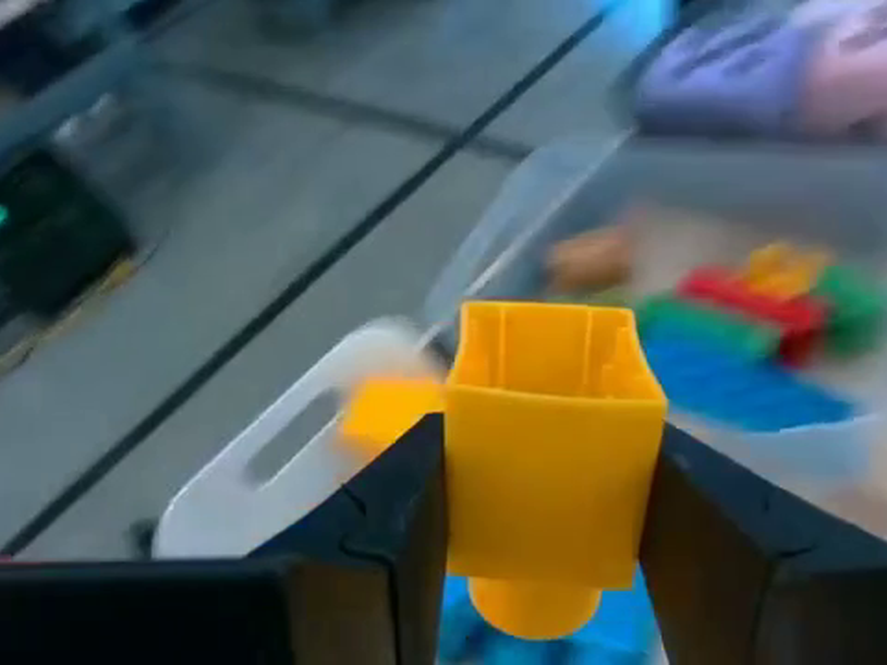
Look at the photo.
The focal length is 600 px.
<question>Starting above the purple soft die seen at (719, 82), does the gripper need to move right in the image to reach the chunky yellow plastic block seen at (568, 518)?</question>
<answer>no</answer>
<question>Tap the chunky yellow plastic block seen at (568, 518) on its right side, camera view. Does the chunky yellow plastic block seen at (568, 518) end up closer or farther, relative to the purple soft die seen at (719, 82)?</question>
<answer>farther</answer>
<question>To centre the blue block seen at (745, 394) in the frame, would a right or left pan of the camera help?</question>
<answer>right</answer>
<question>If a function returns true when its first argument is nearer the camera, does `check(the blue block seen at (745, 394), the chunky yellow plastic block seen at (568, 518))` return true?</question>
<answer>no</answer>
